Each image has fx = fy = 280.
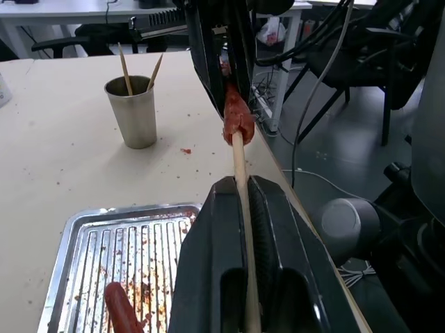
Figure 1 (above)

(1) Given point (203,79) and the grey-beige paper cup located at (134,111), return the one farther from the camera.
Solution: The grey-beige paper cup located at (134,111)
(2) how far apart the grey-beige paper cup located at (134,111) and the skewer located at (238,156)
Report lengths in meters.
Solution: 0.289 meters
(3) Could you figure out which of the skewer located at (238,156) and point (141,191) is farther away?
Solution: Point (141,191)
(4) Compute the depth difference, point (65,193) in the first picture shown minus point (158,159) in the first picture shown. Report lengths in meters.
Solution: -0.056 meters
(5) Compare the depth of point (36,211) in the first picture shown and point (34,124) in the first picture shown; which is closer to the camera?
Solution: Point (36,211) in the first picture shown
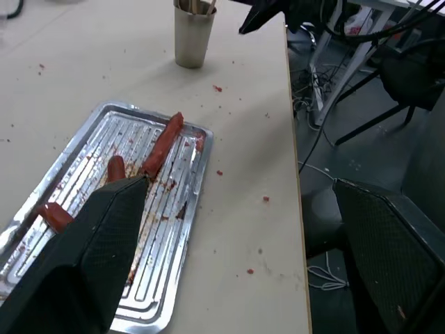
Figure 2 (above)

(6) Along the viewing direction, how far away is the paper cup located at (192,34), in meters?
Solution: 0.394 meters
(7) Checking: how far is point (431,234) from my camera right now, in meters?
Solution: 0.063 meters
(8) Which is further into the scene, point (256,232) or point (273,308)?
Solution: Point (256,232)
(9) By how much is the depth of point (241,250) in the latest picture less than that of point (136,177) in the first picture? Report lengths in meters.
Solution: 0.093 meters
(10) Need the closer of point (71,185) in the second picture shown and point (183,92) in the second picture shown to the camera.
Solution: Point (71,185) in the second picture shown
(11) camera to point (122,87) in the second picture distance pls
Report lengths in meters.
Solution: 0.386 meters
